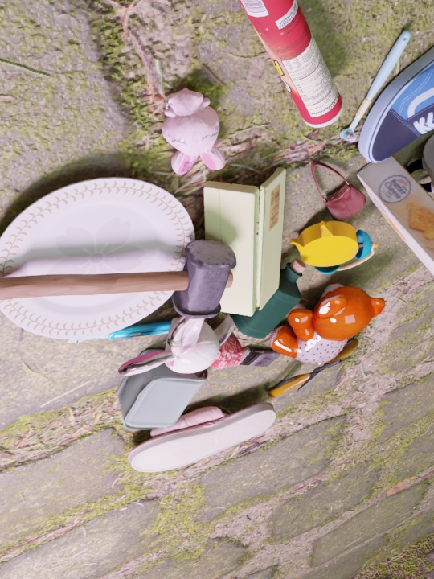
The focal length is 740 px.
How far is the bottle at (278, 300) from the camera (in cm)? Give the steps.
Edges: (236, 330), (303, 268)
True span ≈ 13.4 cm
Span in pixels = √((303 − 236)² + (330 − 268)²) = 91 px
Depth = focal length × true span ÷ span in pixels = 740 × 13.4 ÷ 91 = 109.0 cm
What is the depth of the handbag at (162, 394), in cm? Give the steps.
Edges: (118, 388), (200, 388)
True span ≈ 12.4 cm
Span in pixels = 200 − 118 = 82 px
Depth = focal length × true span ÷ span in pixels = 740 × 12.4 ÷ 82 = 111.9 cm
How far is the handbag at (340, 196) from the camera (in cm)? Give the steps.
Edges: (310, 161), (361, 209)
True span ≈ 9.6 cm
Span in pixels = √((361 − 310)² + (209 − 161)²) = 70 px
Depth = focal length × true span ÷ span in pixels = 740 × 9.6 ÷ 70 = 101.5 cm
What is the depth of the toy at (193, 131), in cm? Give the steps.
Edges: (185, 88), (185, 173)
True span ≈ 9.4 cm
Span in pixels = 173 − 88 = 85 px
Depth = focal length × true span ÷ span in pixels = 740 × 9.4 ÷ 85 = 81.8 cm
